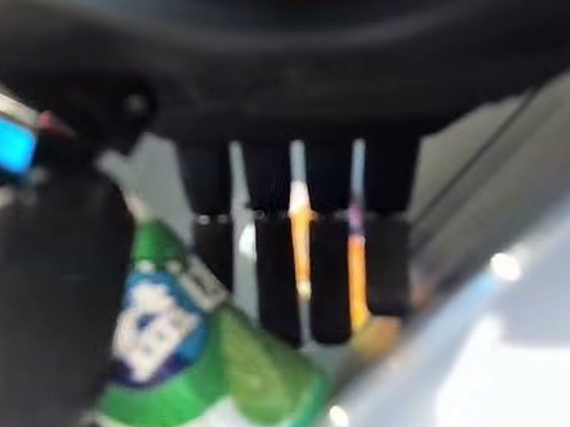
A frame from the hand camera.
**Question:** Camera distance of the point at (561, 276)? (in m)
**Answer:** 0.040 m

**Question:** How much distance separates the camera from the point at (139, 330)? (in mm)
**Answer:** 92 mm

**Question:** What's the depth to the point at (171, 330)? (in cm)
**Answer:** 9.3 cm

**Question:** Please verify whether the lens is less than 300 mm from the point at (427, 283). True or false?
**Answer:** True

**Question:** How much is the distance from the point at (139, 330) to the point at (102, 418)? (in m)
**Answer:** 0.020 m

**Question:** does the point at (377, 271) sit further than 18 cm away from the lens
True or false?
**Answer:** False

